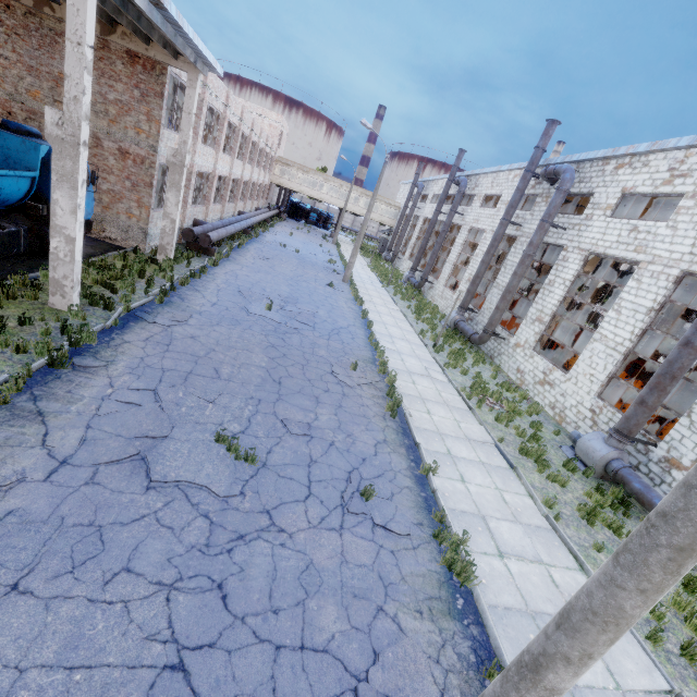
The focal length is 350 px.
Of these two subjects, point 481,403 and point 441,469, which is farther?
point 481,403

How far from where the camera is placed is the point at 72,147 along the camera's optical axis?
8.20m

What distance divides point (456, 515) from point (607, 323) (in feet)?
36.6

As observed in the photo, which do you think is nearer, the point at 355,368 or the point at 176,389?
the point at 176,389

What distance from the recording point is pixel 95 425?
6.52 m

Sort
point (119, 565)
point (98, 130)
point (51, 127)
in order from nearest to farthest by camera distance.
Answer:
point (119, 565) → point (51, 127) → point (98, 130)

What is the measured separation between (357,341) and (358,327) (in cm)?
206

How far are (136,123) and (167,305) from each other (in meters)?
8.51

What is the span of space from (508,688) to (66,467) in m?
6.73

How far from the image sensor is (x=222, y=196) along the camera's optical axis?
27.6 m

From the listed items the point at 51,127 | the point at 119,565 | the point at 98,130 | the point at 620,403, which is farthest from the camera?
the point at 620,403

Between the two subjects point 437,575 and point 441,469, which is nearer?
point 437,575

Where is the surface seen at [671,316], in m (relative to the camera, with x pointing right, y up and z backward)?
(26.46, 2.63, -28.56)

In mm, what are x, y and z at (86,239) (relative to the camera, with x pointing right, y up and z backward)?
(-11714, 4895, -15586)

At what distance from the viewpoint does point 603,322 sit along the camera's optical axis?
14062mm

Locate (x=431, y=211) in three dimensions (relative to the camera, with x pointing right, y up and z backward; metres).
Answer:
(9.16, 15.03, -38.31)

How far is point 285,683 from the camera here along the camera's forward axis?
4.09 m

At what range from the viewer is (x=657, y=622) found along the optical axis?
6.79 metres

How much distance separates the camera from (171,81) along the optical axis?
1894cm

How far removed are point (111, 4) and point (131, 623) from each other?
1566 cm

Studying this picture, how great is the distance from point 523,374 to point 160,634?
1764cm

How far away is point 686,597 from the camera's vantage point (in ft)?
25.4

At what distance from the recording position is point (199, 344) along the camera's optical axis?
10.5 m
